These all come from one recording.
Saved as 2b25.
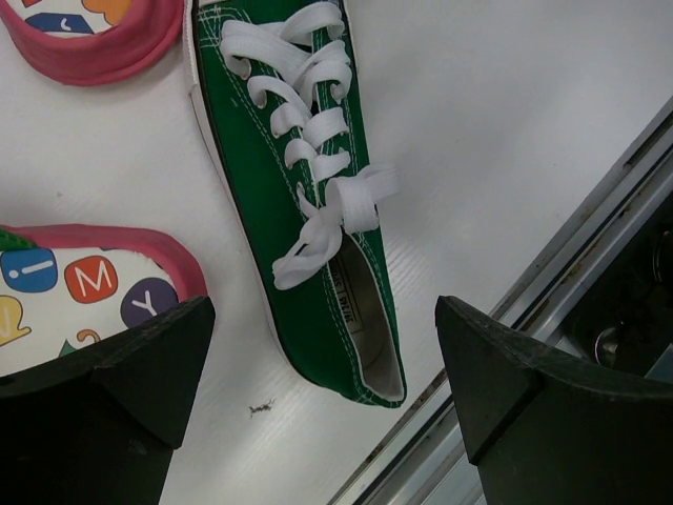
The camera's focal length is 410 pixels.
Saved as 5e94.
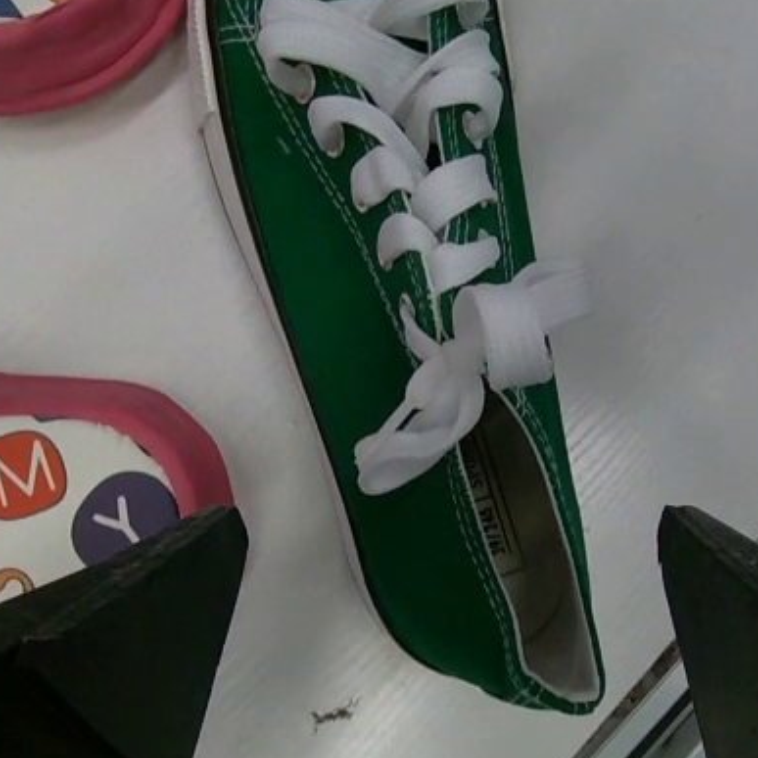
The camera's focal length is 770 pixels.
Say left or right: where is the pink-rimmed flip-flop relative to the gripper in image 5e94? left
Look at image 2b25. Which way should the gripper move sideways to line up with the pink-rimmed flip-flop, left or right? left
